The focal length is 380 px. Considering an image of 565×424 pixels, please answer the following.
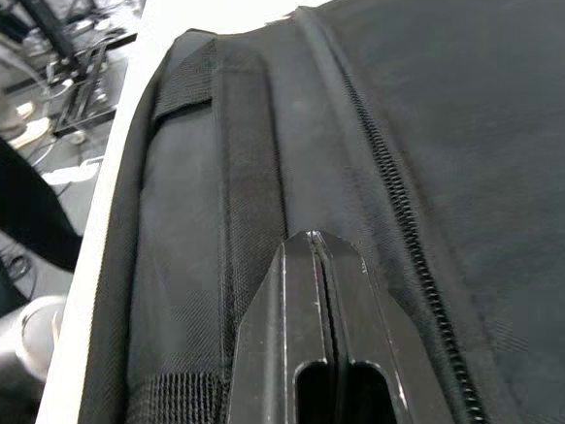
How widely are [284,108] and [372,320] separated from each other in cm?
9.8

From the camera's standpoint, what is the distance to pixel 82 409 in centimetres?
9.0

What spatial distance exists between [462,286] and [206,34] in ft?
0.538

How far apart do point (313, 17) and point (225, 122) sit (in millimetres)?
82

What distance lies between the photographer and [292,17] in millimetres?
195

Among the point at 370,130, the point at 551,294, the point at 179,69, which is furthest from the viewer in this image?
the point at 179,69

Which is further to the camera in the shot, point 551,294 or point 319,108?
point 319,108

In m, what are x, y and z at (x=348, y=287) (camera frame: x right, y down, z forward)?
(0.012, 0.014, 0.070)

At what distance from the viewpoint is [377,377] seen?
5.8cm

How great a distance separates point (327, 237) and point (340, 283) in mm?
14

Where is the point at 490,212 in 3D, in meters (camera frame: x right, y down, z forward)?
(0.055, 0.000, 0.100)

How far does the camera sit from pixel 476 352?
0.080m

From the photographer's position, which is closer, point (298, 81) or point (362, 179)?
point (362, 179)

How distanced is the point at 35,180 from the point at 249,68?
872 millimetres

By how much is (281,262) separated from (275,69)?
0.111m

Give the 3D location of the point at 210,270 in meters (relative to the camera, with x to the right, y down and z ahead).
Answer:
(-0.020, 0.016, 0.104)

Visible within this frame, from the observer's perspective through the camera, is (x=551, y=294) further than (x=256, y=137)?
No

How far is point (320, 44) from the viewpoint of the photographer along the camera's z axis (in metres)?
0.162

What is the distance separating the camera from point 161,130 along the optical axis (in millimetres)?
163

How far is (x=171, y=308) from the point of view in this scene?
0.101 metres

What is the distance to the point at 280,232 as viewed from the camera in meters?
0.108

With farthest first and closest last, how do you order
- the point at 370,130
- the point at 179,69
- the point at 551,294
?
the point at 179,69 > the point at 370,130 > the point at 551,294

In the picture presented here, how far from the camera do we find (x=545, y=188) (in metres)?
0.102
